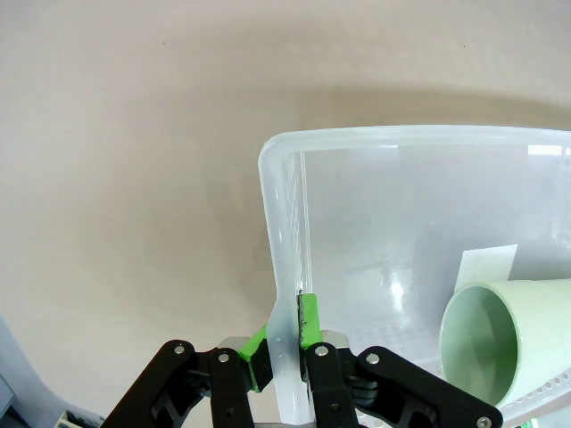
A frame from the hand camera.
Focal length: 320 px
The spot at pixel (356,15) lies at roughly 0.15 meters from the camera.
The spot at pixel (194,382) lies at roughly 0.10 meters from the camera.
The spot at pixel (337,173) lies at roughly 0.19 meters from the camera.
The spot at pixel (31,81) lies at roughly 0.18 meters from the camera.
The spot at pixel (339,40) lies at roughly 0.16 meters from the camera.
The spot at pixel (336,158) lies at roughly 0.19 meters from the camera.
